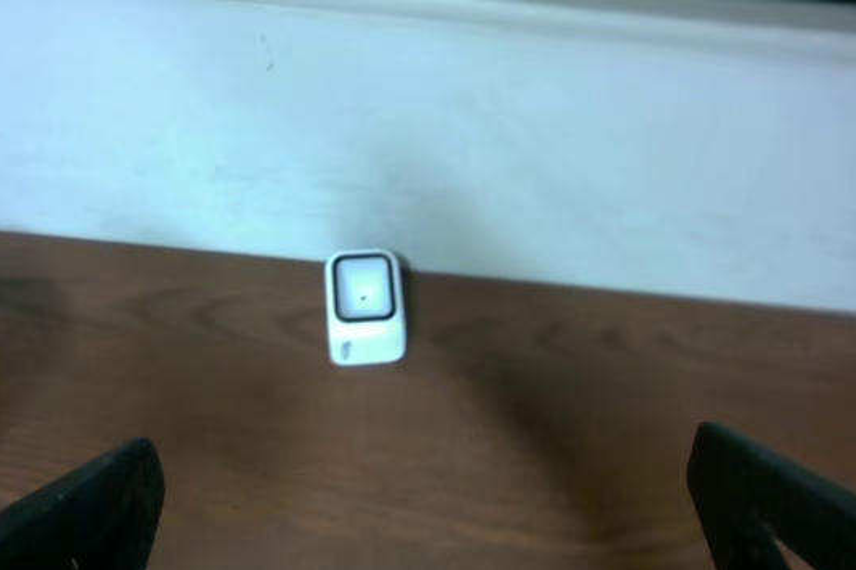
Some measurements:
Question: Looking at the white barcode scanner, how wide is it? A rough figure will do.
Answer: 0.09 meters

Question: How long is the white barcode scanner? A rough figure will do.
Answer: 0.14 meters

